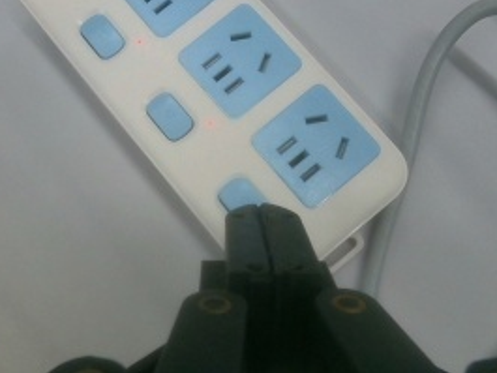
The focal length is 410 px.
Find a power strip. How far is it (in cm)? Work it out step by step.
Position in the image: (244, 120)
Endpoints: (145, 153), (287, 31)
Apparent size = sqrt((287 - 145)^2 + (153 - 31)^2) = 187 px
Actual size ≈ 7.0 cm
Depth = focal length * actual size / apparent size = 410 * 7.0 / 187 = 15.3 cm
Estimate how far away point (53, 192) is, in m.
0.178
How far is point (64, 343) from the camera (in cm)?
17.0
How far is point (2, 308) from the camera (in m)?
0.173
